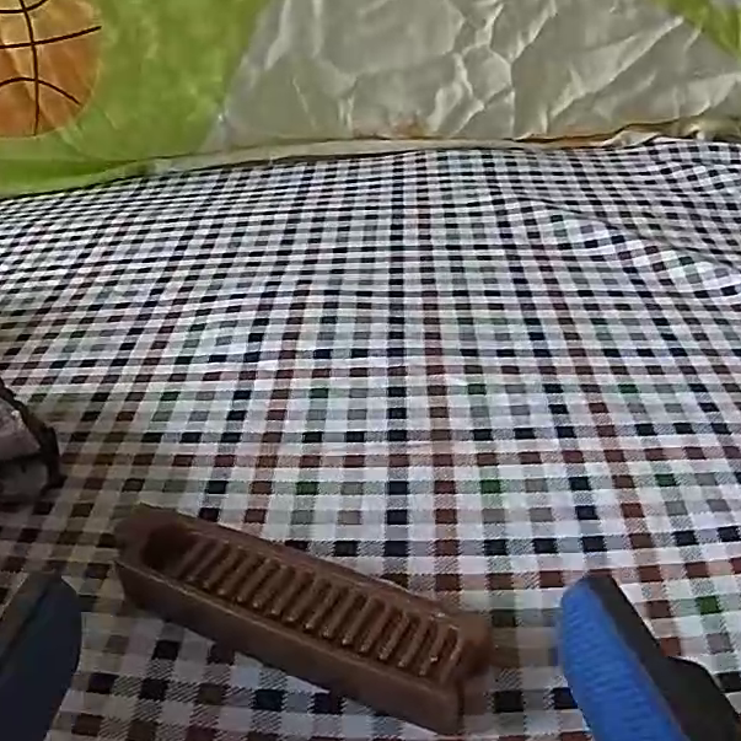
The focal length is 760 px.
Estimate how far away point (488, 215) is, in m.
0.382
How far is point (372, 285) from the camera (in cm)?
33.2
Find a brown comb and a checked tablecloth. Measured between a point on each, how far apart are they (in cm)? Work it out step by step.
Brown comb: pixel (307, 623), depth ≈ 16.3 cm
Checked tablecloth: pixel (553, 396), depth ≈ 25.0 cm
Gap across the image ≈ 9.6 cm
Depth gap = 25.0 − 16.3 = 8.7 cm
Total distance = √(gap across the image² + depth gap²) = √(9.6² + 8.7²) = 13.0 cm
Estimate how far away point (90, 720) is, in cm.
15.8
